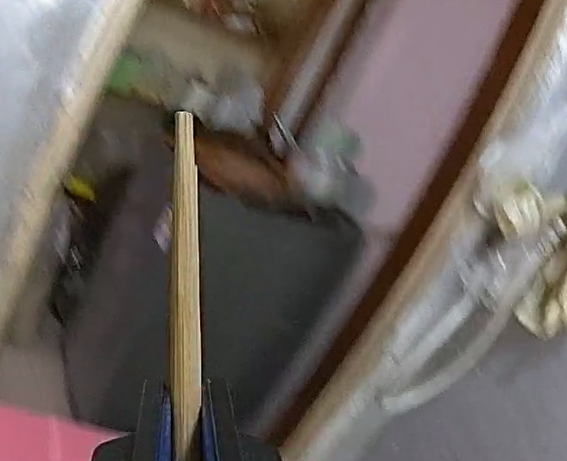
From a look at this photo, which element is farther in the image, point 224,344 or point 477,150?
point 224,344

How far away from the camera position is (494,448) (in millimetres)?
863

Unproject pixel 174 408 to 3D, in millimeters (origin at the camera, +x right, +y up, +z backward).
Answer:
(-23, -39, -110)

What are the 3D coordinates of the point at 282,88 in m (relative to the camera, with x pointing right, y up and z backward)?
(0.008, 0.542, -1.995)

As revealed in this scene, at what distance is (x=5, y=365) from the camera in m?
1.523

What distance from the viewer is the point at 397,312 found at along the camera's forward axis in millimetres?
1024

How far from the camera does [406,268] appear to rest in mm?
1042

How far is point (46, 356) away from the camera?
1.658m

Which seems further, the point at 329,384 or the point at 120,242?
the point at 120,242

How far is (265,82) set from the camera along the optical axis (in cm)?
207.5

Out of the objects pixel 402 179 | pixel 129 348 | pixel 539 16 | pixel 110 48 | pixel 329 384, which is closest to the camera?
pixel 110 48

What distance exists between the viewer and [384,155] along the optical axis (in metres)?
1.510

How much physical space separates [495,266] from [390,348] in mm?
277

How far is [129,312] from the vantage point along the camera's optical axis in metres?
1.308

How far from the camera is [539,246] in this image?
83.9 cm

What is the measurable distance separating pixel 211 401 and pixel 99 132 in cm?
192.1

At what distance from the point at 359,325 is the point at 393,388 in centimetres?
14.9

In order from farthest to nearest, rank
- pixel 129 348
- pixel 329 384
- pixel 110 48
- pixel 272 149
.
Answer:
pixel 272 149 > pixel 129 348 > pixel 329 384 > pixel 110 48

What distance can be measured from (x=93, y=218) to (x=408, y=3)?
129.5 cm

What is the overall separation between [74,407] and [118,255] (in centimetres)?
50.2

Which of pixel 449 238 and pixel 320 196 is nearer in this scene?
pixel 449 238

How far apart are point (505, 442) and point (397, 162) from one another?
82.1cm

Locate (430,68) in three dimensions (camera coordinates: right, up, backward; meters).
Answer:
(0.434, 0.461, -1.447)
